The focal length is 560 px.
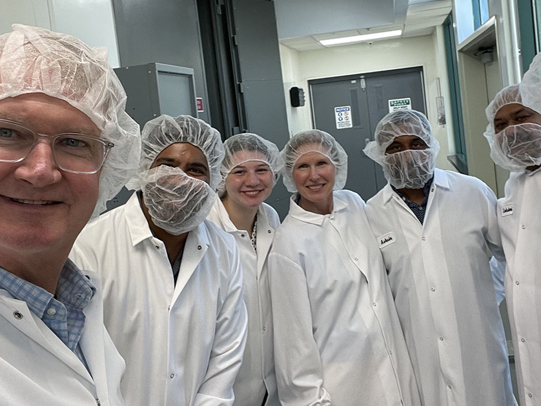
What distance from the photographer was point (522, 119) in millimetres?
2080

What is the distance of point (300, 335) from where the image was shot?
204 centimetres

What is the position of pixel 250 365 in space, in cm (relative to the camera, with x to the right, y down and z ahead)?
(-7, 61, 210)

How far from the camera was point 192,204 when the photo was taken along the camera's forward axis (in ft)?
5.69

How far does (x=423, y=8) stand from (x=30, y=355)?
618cm

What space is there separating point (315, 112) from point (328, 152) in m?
6.51

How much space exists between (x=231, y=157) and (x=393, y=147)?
692 millimetres

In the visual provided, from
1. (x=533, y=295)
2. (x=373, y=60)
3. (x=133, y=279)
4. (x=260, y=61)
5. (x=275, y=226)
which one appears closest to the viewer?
(x=133, y=279)

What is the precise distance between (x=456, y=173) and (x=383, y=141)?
35cm

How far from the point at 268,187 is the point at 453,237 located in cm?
76

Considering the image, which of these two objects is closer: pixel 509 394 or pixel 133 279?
pixel 133 279

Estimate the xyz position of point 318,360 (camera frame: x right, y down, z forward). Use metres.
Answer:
(0.18, 0.58, 2.05)

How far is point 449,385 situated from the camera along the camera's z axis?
7.02ft

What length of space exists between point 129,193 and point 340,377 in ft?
5.91

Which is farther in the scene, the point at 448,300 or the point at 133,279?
the point at 448,300

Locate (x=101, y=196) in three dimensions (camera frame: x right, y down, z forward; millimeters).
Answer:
(-364, -14, 1207)

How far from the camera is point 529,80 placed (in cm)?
184

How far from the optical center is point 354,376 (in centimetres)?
204

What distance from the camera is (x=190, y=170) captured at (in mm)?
1839

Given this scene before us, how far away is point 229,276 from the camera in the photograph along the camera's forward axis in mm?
1847

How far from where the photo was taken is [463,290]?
2.16m

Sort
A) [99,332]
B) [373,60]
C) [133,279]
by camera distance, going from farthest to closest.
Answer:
[373,60], [133,279], [99,332]

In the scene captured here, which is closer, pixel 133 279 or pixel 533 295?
pixel 133 279
